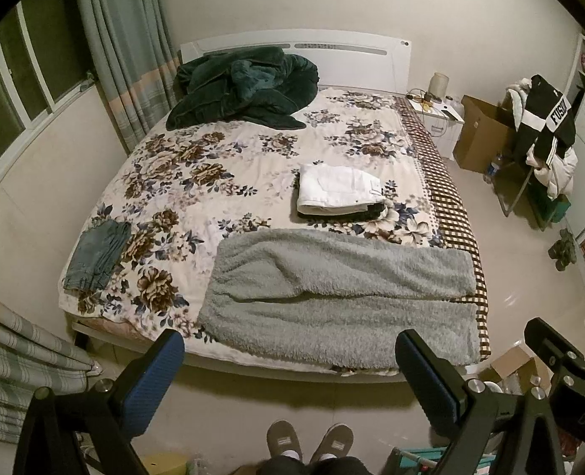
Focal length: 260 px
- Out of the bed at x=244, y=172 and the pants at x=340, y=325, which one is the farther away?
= bed
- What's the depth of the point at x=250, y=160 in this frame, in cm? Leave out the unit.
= 113.9
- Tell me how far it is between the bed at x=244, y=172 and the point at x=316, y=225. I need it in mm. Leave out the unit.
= 425
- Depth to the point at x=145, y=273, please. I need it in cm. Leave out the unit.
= 80.5
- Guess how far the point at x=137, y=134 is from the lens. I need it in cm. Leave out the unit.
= 144.9
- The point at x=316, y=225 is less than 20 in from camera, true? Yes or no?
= No.
